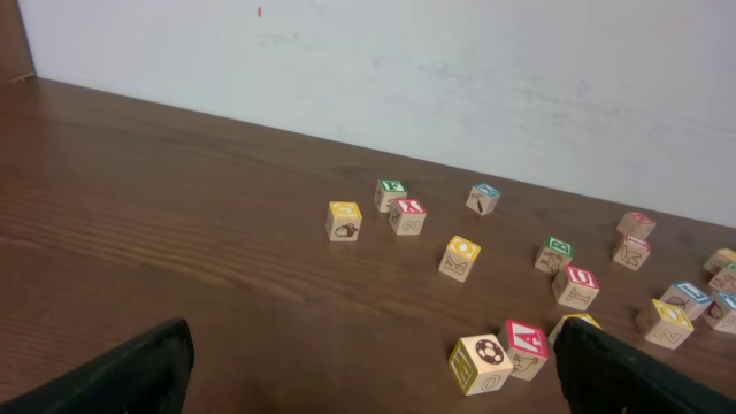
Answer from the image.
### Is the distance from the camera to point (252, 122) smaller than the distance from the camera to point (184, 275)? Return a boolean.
False

